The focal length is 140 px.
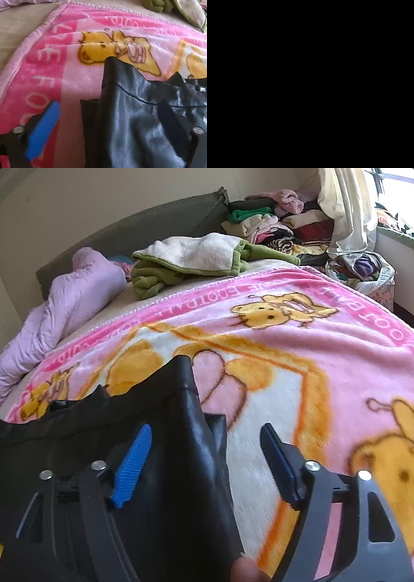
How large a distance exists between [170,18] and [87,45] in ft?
1.972

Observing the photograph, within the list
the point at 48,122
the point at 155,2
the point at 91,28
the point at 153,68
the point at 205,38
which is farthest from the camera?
the point at 155,2

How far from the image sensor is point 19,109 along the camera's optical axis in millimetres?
190

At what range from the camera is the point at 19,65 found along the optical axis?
0.812 ft

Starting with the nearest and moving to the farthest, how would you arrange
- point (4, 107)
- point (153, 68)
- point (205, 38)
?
point (4, 107), point (153, 68), point (205, 38)

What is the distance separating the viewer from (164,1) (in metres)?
0.654

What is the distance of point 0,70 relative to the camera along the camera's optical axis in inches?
9.45

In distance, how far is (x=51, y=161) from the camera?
0.514ft

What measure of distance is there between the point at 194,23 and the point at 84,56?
2.564 feet

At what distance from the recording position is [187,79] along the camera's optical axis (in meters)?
0.295

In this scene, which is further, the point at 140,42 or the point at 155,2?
the point at 155,2

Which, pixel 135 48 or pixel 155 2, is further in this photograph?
pixel 155 2

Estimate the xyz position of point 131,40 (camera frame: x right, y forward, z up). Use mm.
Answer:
(80, 382, 125)

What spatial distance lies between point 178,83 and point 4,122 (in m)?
0.326

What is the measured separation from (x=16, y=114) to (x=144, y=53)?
315mm

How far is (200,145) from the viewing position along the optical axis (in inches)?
2.29

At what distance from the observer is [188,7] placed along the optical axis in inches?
25.96

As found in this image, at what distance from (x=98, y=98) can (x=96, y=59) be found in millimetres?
100

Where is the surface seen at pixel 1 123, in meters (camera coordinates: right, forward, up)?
(-0.157, 0.168, -0.067)

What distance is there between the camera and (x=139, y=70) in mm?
311

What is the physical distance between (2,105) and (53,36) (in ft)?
0.671

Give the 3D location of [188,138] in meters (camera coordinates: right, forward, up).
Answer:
(0.050, 0.067, -0.034)

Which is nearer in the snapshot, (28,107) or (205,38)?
(28,107)
